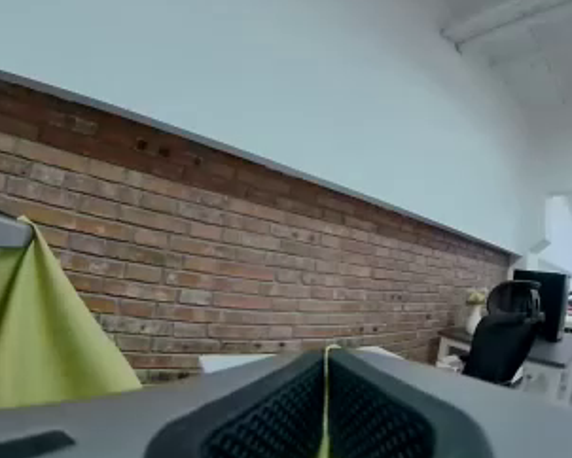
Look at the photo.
How far is the point at (x=499, y=167) from me, looking through this camera? Tell me briefly.
Roughly 1.891 m from the viewpoint.
How far away from the viewer does the point at (x=563, y=366) sit? Tell me briefly.
Roughly 0.950 m from the viewpoint.
Range to the point at (x=565, y=59)? Tell me briefly.
About 1.470 m from the camera.
How much further from the lens than the point at (x=237, y=173) is the point at (x=449, y=233)? Answer in a sentence.
The point at (x=449, y=233) is 0.697 m farther back.
